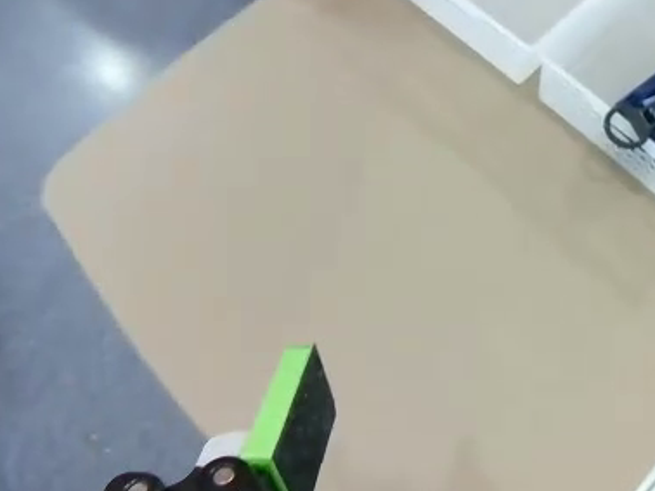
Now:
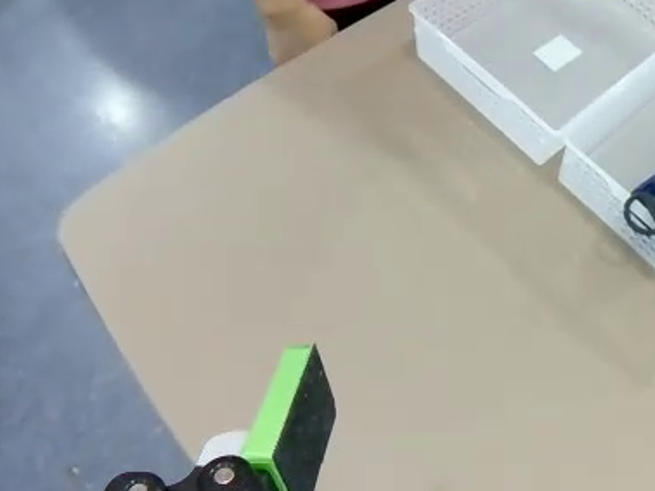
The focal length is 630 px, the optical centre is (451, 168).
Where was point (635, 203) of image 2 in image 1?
[615, 116]
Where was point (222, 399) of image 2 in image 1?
[212, 347]
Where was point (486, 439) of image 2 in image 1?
[478, 368]
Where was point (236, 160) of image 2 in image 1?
[209, 105]
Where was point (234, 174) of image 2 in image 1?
[208, 119]
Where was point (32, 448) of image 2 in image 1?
[50, 418]
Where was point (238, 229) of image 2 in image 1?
[215, 174]
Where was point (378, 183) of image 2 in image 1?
[353, 114]
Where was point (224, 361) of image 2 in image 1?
[210, 309]
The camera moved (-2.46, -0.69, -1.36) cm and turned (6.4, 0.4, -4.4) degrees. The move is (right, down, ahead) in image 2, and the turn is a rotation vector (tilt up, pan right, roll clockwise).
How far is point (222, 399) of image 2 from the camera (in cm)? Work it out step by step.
Match in image 1: (212, 347)
Lens distortion: too large to triangulate
Estimated depth ~ 48.6 cm
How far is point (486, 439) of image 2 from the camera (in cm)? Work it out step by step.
Match in image 1: (478, 368)
Lens distortion: too large to triangulate
Estimated depth ~ 49.3 cm
